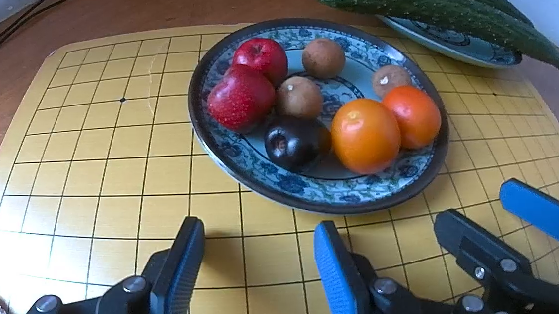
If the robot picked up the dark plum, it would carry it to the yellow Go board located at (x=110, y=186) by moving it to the left in the frame.
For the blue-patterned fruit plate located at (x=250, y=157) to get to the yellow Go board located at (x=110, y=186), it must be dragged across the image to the left.
